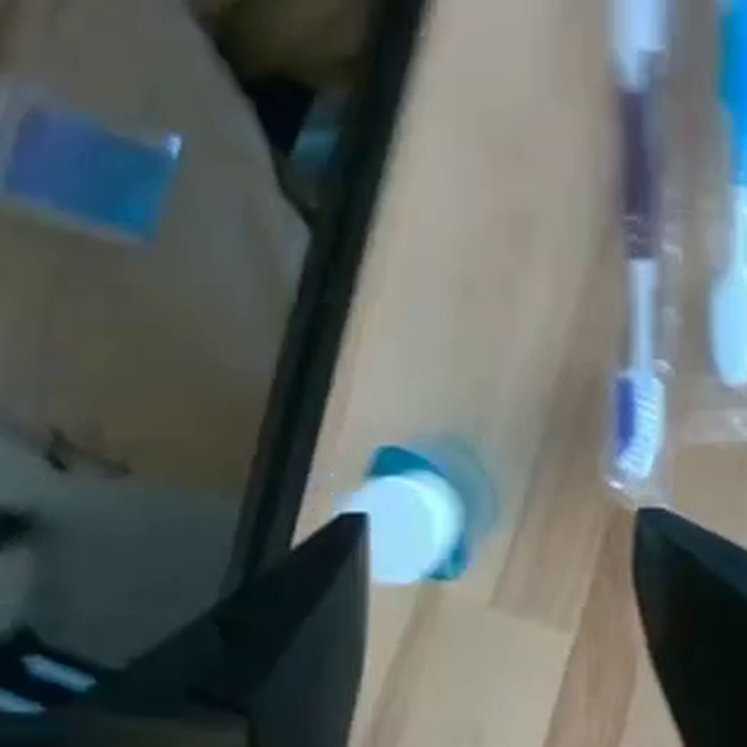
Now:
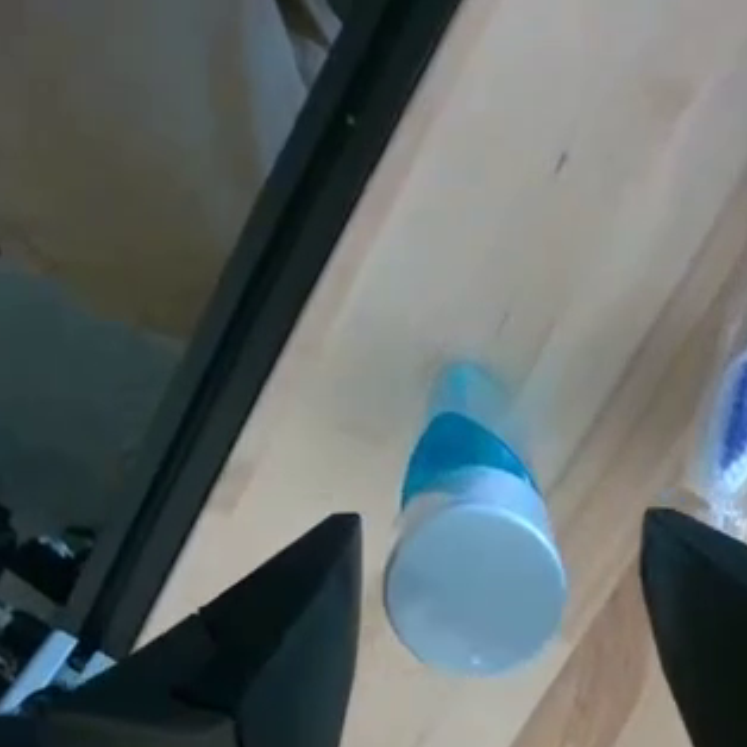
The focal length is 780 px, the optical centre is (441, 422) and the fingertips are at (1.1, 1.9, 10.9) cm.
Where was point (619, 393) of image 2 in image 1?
[550, 429]
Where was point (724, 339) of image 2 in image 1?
[606, 368]
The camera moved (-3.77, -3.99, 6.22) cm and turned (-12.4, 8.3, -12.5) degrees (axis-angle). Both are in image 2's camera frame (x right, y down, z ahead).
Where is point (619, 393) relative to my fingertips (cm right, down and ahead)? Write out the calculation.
In image 1: (550, 429)
Lens distortion: small
With the camera's turn undone = (550, 429) rotated by (12.4, -8.3, 12.5) degrees = (452, 271)
Disparity in x = 452 - 619 = -167 px
Pixels from centre = 452 - 441 = 11 px
Depth = (focal length * move right - pixels from centre * move ahead) / disparity = (780 * (-3.77) - 11 * 6.22) / (-167) = (-2940.6 - 68.42) / (-167) = -3009.02 / (-167) = 18.0 cm
Right of the camera = (x - centre x) * depth / focal length = (619 - 441) * 18.0 / 780 = 4.1 cm
Down from the camera = (y - centre y) * depth / focal length = (393 - 422) * 18.0 / 780 = -0.7 cm
From the fingertips = (right, down, depth) - fingertips = (4.1, -0.7, 18.0) - (1.1, 1.9, 10.9) = (3.0, -2.6, 7.1) cm
Is that point where the fingertips would close? no
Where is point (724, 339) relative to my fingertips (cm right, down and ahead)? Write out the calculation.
In image 1: (606, 368)
Lens distortion: small
With the camera's turn undone = (606, 368) rotated by (12.4, -8.3, 12.5) degrees = (521, 223)
Disparity in x = 521 - 724 = -203 px
Pixels from centre = 521 - 441 = 80 px
Depth = (focal length * move right - pixels from centre * move ahead) / disparity = (780 * (-3.77) - 80 * 6.22) / (-203) = (-2940.6 - 497.6) / (-203) = -3438.2 / (-203) = 16.9 cm
Right of the camera = (x - centre x) * depth / focal length = (724 - 441) * 16.9 / 780 = 6.1 cm
Down from the camera = (y - centre y) * depth / focal length = (339 - 422) * 16.9 / 780 = -1.8 cm
From the fingertips = (right, down, depth) - fingertips = (6.1, -1.8, 16.9) - (1.1, 1.9, 10.9) = (5.0, -3.7, 6.0) cm
Is that point where the fingertips would close? no
